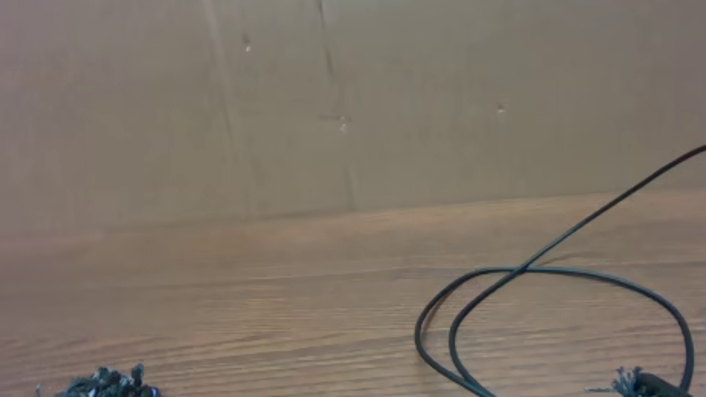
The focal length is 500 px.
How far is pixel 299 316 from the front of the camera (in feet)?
1.499

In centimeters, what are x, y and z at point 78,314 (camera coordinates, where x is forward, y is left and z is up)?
(53.1, 28.5, -12.2)

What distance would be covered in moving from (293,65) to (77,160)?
34.8cm

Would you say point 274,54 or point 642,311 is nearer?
point 642,311

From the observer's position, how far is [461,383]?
0.337 m

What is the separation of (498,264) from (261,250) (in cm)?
27.9

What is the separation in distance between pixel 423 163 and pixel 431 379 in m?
0.320

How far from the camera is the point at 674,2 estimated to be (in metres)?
0.500

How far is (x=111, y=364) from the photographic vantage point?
1.445 ft

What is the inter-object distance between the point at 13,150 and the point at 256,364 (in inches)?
21.86

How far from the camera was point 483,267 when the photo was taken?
1.556 feet

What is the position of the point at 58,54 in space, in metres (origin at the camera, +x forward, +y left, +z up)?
(0.662, 0.374, 0.183)

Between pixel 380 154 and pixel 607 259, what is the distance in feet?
0.958

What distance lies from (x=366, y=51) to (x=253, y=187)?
23.7 cm

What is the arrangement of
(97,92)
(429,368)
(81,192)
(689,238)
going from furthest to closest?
1. (81,192)
2. (97,92)
3. (689,238)
4. (429,368)

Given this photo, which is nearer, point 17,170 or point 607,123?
point 607,123

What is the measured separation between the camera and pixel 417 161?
619mm

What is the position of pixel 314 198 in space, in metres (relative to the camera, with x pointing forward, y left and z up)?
(0.667, 0.050, 0.000)

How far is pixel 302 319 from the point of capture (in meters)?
0.451

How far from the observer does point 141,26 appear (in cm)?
62.7

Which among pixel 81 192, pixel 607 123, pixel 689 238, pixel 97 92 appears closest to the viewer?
pixel 689 238

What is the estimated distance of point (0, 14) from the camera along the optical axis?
65.7cm

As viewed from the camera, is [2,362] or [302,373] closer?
[302,373]
